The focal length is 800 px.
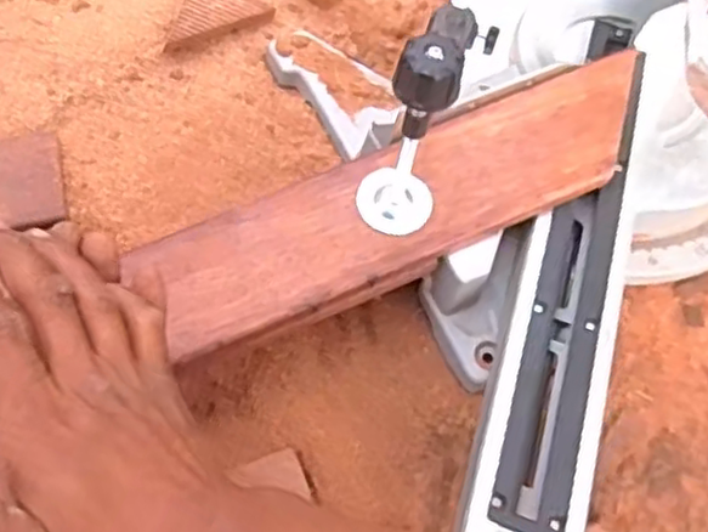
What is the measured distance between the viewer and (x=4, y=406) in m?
0.302

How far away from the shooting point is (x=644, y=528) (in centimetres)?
60.6

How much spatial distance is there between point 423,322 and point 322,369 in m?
0.085

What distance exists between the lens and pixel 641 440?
2.035 ft

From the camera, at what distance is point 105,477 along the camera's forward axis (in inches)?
11.87

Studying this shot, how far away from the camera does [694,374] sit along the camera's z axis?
64.3 cm

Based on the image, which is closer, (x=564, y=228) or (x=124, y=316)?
(x=124, y=316)

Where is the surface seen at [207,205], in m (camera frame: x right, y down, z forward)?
(-0.124, -0.051, 0.651)

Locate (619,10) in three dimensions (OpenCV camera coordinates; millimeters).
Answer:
(215, -213, 670)

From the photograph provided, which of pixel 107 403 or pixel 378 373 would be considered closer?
pixel 107 403

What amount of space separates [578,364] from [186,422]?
307mm

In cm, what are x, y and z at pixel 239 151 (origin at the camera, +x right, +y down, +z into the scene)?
(-10.0, -10.0, 67.2)

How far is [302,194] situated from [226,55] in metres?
0.225

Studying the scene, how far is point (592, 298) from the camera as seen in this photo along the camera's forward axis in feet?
1.901

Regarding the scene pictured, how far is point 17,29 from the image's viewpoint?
696mm

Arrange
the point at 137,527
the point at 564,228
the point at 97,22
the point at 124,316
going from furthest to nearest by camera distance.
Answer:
the point at 97,22 > the point at 564,228 > the point at 124,316 > the point at 137,527

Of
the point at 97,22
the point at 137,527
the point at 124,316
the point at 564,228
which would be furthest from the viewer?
the point at 97,22

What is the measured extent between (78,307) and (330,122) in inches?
15.03

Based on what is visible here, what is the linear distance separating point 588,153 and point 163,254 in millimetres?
312

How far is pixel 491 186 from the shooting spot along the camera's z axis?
0.577 metres

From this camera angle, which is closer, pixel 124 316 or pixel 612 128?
pixel 124 316

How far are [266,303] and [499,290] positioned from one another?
0.187 metres

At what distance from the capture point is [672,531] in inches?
23.94
